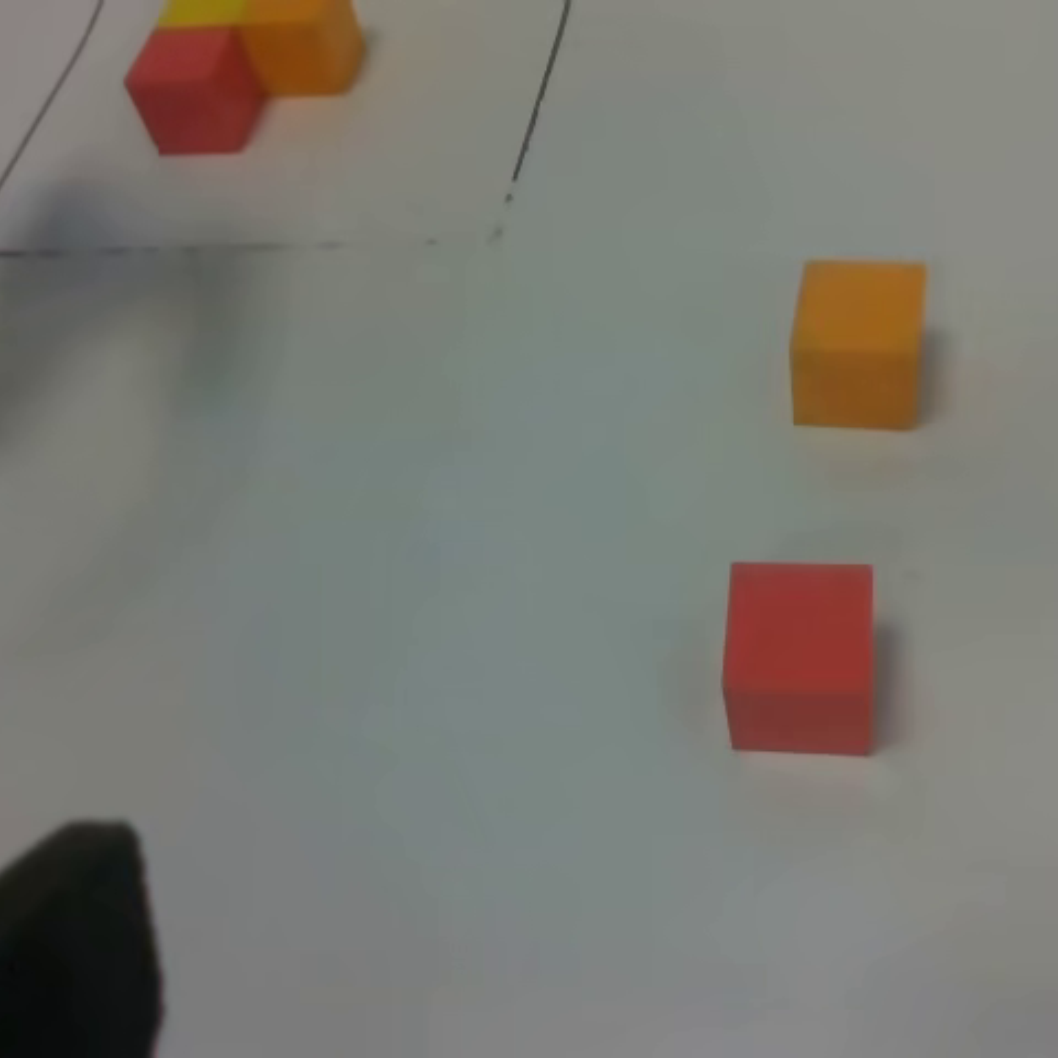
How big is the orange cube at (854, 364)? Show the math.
Physical size: about 5.5 cm
Edge pixels: (851, 427), (860, 262)
Size in pixels = sqrt((860 - 851)^2 + (427 - 262)^2) = 165 px
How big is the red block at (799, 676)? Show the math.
Physical size: about 5.4 cm
Edge pixels: (799, 565), (799, 752)
Size in pixels = 752 - 565 = 187 px
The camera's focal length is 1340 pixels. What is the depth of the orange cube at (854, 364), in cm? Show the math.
Depth = focal length * physical size / size in pixels = 1340 * 5.5 / 165 = 44.7 cm
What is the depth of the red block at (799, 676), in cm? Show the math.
Depth = focal length * physical size / size in pixels = 1340 * 5.4 / 187 = 38.7 cm
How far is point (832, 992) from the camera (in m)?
0.35
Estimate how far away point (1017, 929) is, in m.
0.35
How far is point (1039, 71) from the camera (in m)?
0.56
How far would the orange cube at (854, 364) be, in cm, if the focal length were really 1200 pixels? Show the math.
Depth = focal length * physical size / size in pixels = 1200 * 5.5 / 165 = 40.0 cm
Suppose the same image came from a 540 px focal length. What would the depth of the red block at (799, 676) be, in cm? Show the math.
Depth = focal length * physical size / size in pixels = 540 * 5.4 / 187 = 15.6 cm
